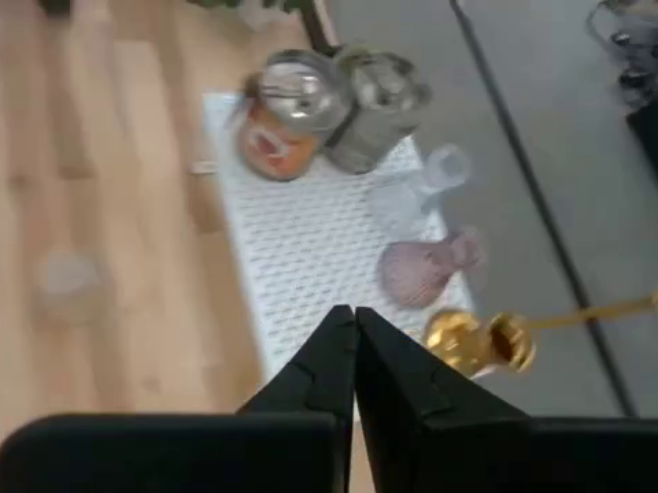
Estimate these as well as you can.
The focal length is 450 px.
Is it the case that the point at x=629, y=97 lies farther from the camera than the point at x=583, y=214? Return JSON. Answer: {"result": true}
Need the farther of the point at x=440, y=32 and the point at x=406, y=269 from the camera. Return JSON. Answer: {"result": "point at x=440, y=32"}
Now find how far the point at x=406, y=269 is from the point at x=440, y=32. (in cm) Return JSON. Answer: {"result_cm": 220}
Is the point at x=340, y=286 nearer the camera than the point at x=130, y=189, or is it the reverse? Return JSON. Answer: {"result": "point at x=340, y=286"}
